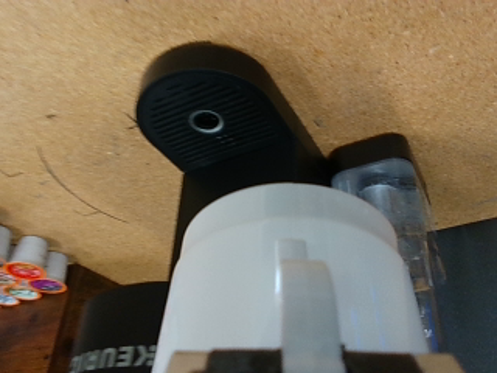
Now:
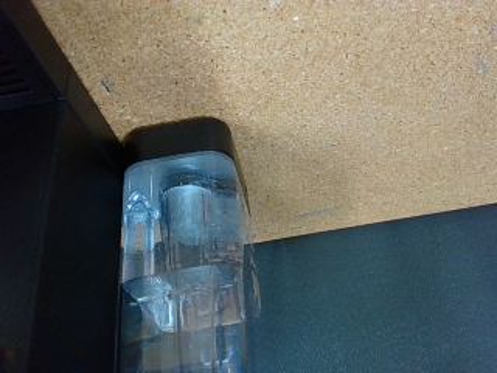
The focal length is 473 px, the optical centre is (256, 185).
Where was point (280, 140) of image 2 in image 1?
[450, 142]
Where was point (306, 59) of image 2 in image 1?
[463, 81]
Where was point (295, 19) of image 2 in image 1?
[451, 57]
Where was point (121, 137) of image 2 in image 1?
[327, 154]
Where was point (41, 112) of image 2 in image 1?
[281, 147]
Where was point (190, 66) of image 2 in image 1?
[373, 100]
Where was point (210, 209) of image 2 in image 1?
[396, 200]
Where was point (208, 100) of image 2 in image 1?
[389, 121]
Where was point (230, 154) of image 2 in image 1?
[408, 158]
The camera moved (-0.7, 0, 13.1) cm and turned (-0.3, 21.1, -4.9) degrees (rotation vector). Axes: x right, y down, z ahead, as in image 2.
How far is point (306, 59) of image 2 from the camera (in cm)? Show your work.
In image 1: (463, 81)
Lens distortion: small
Without the rotation = (463, 81) rotated by (0.3, -21.1, 4.9) degrees = (285, 97)
Shift in y = 97 − 59 = 38 px
Pixels from centre = 97 − 185 = -88 px
Depth = (focal length × move down − pixels from centre × move ahead) ÷ shift = (473 × 0 − (-88) × 13.1) ÷ 38 = (0 − (-1152.8)) ÷ 38 = 1152.8 ÷ 38 = 30.3 cm
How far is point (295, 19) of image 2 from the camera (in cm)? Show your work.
In image 1: (451, 57)
Lens distortion: small
Without the rotation = (451, 57) rotated by (0.3, -21.1, 4.9) degrees = (276, 73)
Shift in y = 73 − 19 = 54 px
Pixels from centre = 73 − 185 = -112 px
Depth = (focal length × move down − pixels from centre × move ahead) ÷ shift = (473 × 0 − (-112) × 13.1) ÷ 54 = (0 − (-1467.2)) ÷ 54 = 1467.2 ÷ 54 = 27.2 cm
